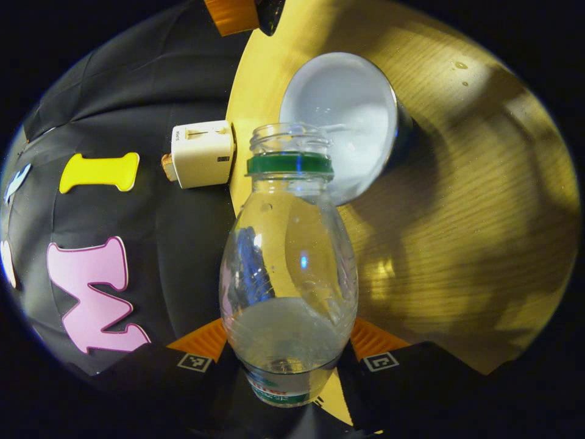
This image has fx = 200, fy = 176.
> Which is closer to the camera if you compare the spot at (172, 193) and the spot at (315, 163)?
the spot at (315, 163)
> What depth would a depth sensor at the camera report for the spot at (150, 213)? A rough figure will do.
44 cm
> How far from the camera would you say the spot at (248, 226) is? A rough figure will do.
8 cm
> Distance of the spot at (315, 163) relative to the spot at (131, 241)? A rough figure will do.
53 cm
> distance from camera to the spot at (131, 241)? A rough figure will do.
38 cm
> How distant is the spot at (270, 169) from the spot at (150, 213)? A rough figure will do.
53 cm
